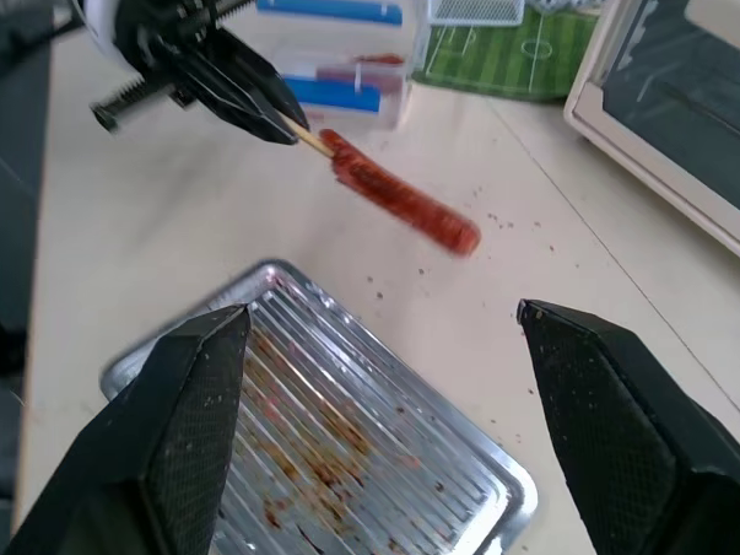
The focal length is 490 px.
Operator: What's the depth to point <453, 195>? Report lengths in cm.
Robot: 39 cm
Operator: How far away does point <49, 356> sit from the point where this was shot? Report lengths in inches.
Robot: 11 in
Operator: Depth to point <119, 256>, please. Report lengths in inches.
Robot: 13 in
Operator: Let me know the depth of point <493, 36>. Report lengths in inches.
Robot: 22 in
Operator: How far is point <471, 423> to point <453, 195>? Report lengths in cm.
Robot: 19 cm
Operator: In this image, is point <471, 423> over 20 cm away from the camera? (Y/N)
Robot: Y
